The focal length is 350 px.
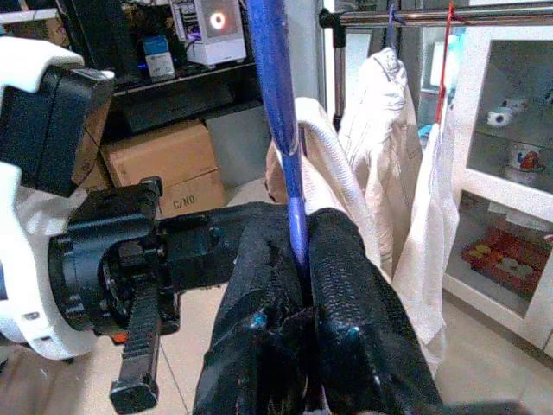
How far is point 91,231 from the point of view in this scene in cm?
12.0

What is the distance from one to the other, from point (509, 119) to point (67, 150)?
94.1 cm

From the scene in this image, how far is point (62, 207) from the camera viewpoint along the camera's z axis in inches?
4.99

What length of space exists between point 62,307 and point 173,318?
0.040m

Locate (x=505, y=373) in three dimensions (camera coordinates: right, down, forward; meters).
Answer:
(0.609, 0.455, 0.928)

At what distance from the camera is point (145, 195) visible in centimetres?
14.2

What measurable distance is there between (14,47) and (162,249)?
0.078m

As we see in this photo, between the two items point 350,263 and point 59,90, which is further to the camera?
point 59,90

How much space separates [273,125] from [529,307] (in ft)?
3.444

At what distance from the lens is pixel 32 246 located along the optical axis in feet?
0.371

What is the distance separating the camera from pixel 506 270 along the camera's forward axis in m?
0.963

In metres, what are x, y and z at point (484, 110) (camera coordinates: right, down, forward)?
(0.497, -0.221, 0.836)

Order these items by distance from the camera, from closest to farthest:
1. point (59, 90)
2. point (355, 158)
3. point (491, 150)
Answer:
point (59, 90)
point (355, 158)
point (491, 150)

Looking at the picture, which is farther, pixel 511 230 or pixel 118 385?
pixel 511 230

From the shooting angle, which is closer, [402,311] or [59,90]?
[402,311]

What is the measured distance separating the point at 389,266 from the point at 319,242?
42.9 centimetres

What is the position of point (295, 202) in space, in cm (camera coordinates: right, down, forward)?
(0.4, 0.0, 8.3)

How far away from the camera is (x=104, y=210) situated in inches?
5.10

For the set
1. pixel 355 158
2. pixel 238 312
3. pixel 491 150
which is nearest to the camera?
pixel 238 312

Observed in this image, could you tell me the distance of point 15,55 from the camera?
9.4 cm

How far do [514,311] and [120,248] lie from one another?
1078 mm

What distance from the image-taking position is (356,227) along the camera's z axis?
0.289 ft

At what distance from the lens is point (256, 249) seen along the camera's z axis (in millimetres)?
76
